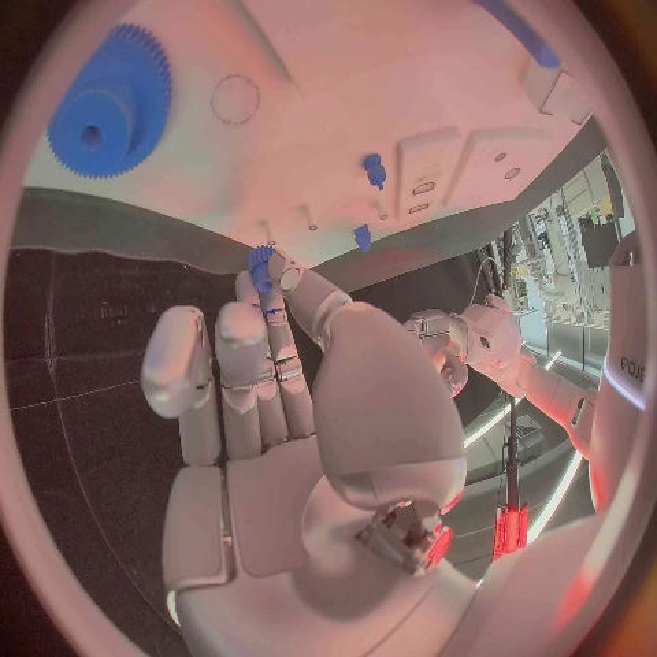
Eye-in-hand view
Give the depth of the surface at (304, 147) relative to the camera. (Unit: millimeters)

96

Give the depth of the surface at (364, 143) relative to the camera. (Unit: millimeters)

101

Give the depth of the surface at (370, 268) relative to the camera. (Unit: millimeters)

450

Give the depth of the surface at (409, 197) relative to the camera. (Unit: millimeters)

161

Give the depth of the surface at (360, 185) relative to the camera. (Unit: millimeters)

146

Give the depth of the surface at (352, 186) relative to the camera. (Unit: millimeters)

146

